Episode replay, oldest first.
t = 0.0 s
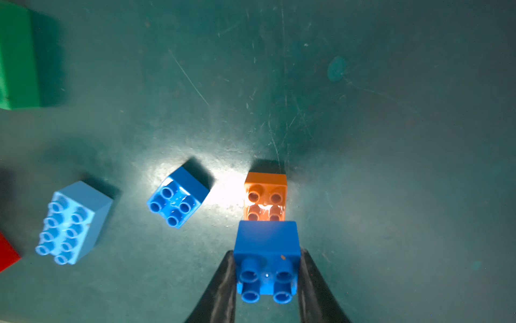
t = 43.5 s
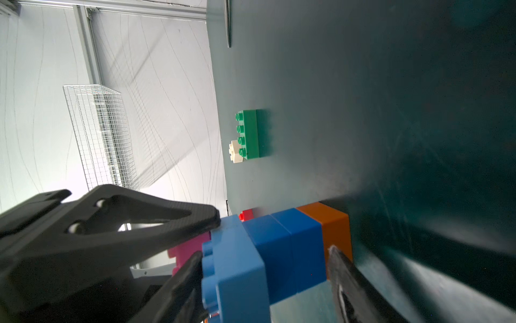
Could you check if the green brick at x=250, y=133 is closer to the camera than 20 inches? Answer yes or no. yes
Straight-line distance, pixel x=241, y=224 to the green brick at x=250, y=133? approximately 6.2 inches
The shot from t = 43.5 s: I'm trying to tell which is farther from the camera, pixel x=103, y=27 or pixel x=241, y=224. pixel x=103, y=27
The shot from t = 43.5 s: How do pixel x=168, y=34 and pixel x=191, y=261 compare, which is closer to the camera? pixel x=191, y=261
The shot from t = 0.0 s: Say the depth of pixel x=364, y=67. approximately 4.9 inches
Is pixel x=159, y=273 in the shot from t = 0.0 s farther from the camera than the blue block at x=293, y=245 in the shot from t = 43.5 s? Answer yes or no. yes
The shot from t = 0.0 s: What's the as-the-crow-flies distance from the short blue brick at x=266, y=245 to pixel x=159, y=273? approximately 6.7 inches
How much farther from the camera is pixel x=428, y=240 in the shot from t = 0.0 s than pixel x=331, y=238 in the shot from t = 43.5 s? 2.4 inches
